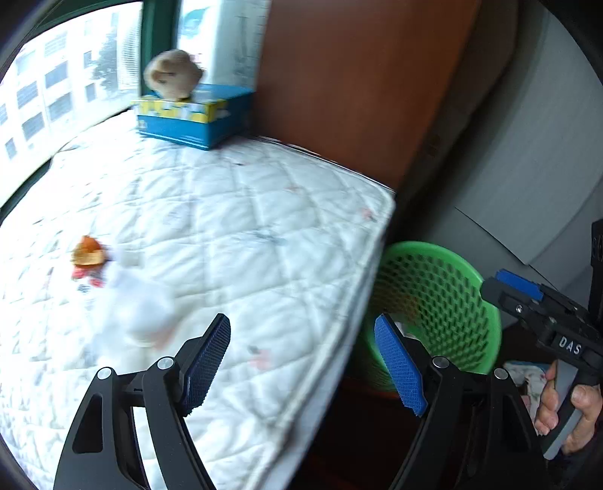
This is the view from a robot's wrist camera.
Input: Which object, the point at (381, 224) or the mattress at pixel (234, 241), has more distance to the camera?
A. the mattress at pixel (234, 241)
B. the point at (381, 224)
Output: B
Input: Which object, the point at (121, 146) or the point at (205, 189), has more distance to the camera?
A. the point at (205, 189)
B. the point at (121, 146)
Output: B
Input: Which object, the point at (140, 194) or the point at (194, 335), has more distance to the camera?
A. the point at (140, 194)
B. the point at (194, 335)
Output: A
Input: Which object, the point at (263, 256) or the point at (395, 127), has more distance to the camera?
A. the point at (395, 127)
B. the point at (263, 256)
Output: A
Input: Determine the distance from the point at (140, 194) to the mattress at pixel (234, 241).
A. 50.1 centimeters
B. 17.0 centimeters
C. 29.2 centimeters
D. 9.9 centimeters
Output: B
